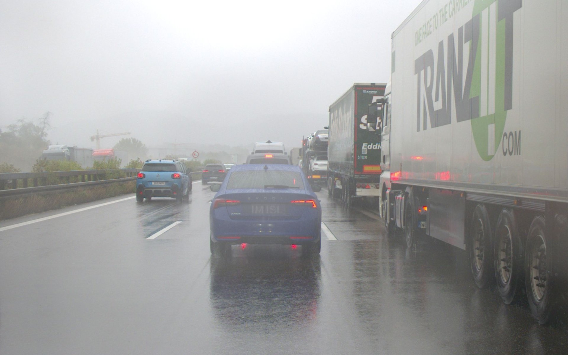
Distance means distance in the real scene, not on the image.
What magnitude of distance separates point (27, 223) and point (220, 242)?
10694mm

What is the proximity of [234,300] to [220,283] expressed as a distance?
313 mm

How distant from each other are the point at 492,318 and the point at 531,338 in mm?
263

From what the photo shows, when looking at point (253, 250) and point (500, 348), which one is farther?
point (253, 250)

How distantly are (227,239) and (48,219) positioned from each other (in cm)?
1193

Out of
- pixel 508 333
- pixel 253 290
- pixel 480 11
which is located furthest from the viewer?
pixel 253 290

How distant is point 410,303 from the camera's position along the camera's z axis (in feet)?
101

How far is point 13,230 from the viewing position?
2212 cm

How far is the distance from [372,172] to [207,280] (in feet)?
55.2

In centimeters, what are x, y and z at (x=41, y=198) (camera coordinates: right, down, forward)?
(-717, 74, 3022)

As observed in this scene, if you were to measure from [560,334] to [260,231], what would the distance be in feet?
29.1

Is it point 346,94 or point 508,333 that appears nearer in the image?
point 508,333

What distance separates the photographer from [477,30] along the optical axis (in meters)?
12.1

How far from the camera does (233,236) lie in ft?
48.9

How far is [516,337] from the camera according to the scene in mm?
6134

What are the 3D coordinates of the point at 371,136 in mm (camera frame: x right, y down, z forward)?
(2724, -1138, 31064)

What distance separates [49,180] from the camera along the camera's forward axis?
33.2 metres

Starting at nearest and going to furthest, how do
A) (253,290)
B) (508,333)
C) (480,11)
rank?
(508,333) → (480,11) → (253,290)

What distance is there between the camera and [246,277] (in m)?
15.0

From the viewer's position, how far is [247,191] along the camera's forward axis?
15.1m

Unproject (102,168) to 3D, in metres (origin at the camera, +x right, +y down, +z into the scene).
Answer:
(-7.85, -0.22, 44.36)

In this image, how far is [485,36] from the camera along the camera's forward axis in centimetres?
1154

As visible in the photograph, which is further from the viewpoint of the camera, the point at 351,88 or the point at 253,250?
the point at 351,88
